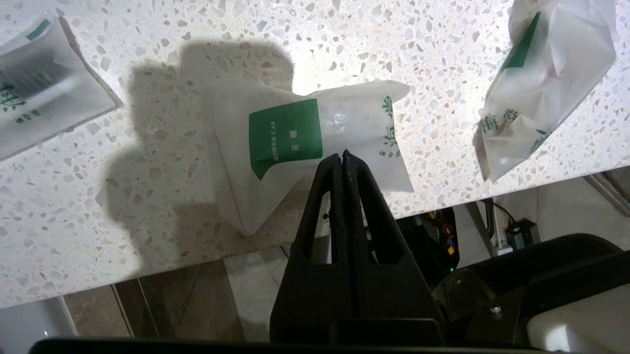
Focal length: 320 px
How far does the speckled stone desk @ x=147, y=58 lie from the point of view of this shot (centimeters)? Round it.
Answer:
13 cm
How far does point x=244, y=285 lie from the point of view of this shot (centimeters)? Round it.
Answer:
117 cm
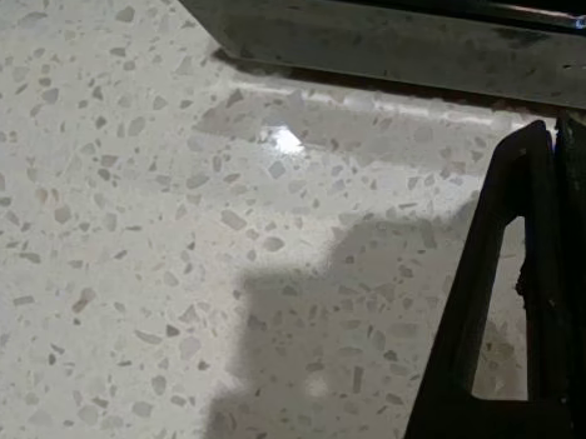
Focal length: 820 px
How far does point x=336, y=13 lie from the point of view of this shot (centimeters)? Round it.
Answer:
16 cm
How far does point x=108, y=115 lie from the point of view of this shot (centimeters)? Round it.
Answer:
23 cm
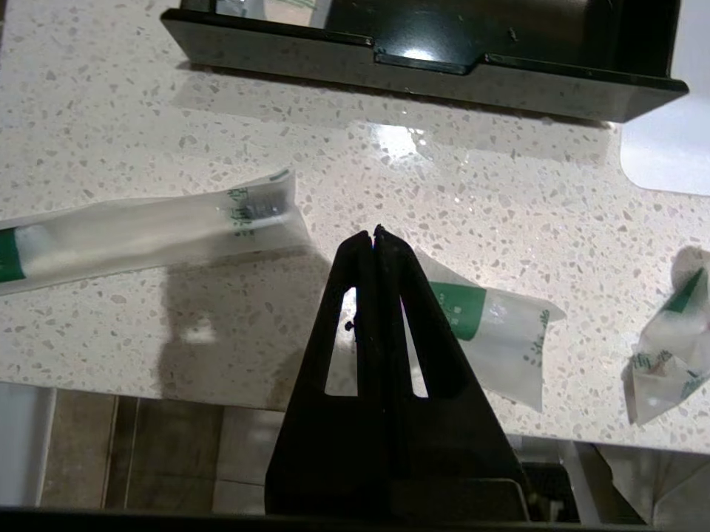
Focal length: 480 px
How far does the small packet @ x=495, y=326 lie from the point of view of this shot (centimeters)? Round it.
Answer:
20 cm
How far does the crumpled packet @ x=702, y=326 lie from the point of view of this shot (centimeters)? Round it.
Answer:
22 cm
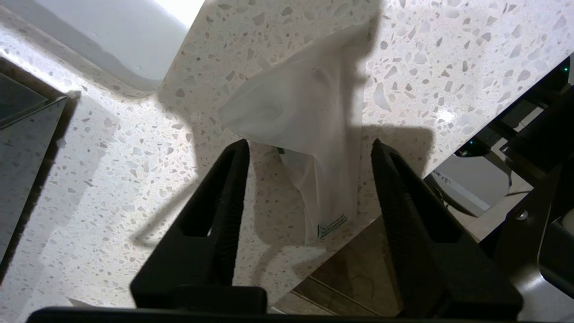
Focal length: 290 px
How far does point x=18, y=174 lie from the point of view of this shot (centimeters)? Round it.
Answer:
14 cm
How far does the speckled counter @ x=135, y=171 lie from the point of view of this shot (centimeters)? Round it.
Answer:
15 cm
